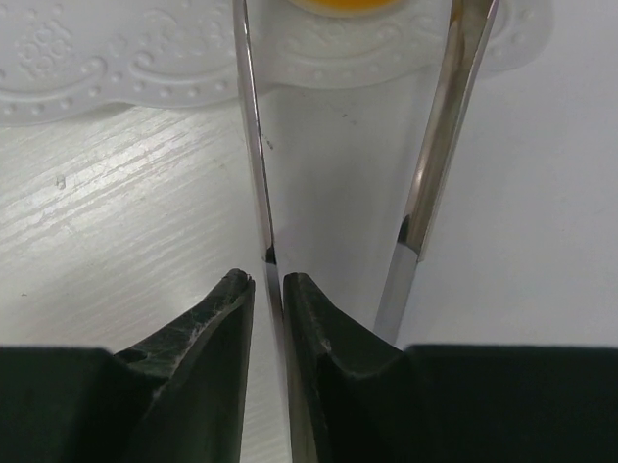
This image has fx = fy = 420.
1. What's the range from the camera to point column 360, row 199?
approximately 17.5 cm
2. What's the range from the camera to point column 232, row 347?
approximately 9.4 cm
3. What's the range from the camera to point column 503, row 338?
approximately 19.6 cm
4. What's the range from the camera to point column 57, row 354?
approximately 3.2 cm
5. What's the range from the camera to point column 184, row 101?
approximately 14.1 cm
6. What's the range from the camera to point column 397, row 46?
approximately 15.2 cm
